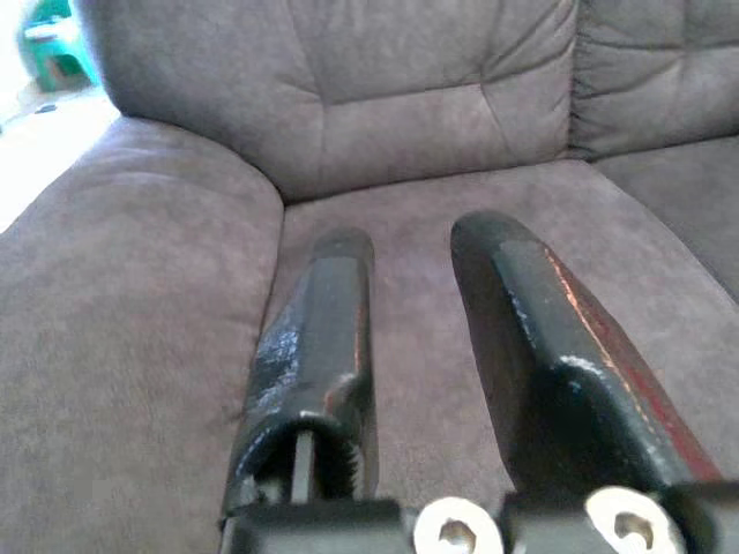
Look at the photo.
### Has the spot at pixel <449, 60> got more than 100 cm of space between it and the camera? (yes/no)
No.

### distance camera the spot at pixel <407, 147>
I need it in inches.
About 25.4 in.

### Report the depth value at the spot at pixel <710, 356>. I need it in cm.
About 40.3 cm.

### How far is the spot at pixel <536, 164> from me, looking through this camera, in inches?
About 26.8 in.

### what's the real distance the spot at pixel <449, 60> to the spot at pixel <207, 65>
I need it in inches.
About 12.4 in.

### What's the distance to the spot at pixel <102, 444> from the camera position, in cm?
About 29.5 cm.

